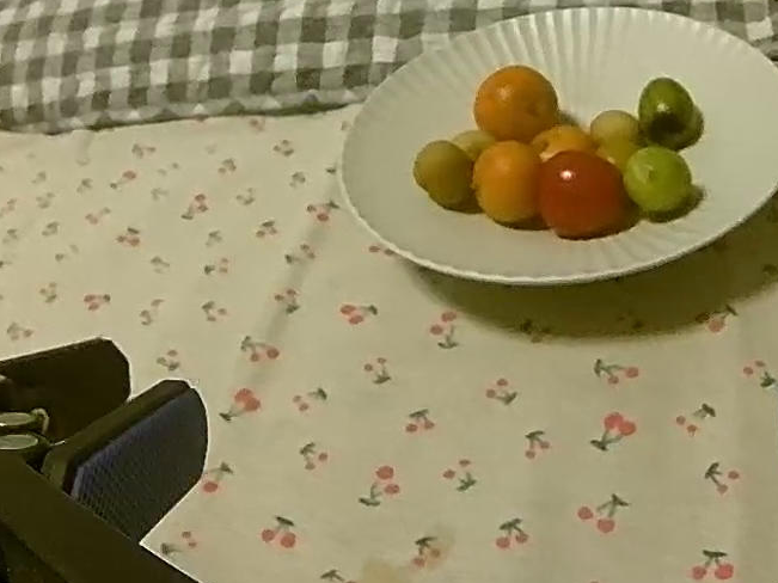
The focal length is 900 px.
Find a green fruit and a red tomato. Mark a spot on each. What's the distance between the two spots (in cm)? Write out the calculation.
Green fruit: at (657, 179), depth: about 36.4 cm
Red tomato: at (584, 201), depth: about 37.2 cm
Difference across the image: about 3.1 cm
Depth difference = 37.2 - 36.4 = 0.8 cm
Straight-line distance = sqrt(difference across the image^2 + depth difference^2) = sqrt(3.1^2 + 0.8^2) = 3.2 cm
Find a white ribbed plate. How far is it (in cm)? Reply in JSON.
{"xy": [598, 55], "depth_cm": 47.6}
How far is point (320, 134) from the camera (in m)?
0.503
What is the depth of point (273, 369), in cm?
36.6
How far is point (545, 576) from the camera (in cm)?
27.2
